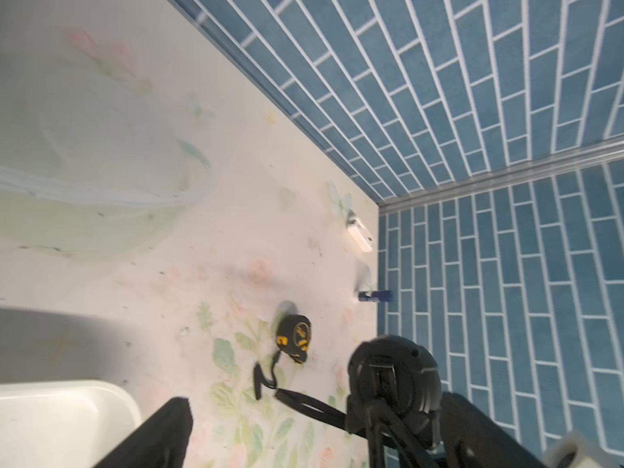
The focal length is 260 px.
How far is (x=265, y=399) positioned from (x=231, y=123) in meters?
0.416

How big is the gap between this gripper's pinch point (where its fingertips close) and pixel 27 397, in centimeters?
27.9

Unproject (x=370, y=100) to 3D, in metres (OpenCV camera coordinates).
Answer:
(0.117, -0.248, 0.540)

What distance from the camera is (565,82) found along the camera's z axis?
17.90 inches

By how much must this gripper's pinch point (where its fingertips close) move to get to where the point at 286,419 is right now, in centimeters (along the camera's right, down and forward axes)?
(-4.4, 24.5, 34.4)

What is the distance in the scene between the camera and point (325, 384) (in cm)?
53.3

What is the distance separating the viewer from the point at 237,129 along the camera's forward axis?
43.6cm

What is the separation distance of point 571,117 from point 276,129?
1.875ft

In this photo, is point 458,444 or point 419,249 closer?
point 458,444

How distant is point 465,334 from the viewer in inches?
24.67

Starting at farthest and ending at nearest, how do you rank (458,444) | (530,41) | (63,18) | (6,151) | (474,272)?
(474,272) → (530,41) → (63,18) → (6,151) → (458,444)

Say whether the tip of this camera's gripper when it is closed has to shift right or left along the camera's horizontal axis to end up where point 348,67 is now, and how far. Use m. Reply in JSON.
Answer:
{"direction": "right", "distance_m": 0.064}

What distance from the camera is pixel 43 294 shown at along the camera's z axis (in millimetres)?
232

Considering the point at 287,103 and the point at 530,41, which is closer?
the point at 530,41

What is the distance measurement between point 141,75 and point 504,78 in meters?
0.557

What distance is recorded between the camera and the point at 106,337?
262 mm

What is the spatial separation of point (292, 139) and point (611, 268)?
68.1cm

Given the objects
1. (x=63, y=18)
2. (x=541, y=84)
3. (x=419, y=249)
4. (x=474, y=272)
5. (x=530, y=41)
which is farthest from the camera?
(x=419, y=249)

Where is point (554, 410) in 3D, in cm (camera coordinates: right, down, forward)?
(48.1, 32.7, 49.3)

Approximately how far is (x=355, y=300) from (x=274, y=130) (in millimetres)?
432

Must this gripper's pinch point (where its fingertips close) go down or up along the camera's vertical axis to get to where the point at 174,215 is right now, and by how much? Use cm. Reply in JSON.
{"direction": "up", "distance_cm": 7.7}

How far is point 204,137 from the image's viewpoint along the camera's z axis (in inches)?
15.19

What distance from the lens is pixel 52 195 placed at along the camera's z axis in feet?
0.814

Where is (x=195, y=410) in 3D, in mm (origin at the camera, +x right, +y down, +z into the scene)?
(-147, 208, 319)

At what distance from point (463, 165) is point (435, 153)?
0.095m

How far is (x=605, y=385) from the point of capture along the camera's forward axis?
46.4 cm

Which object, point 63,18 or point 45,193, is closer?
point 45,193
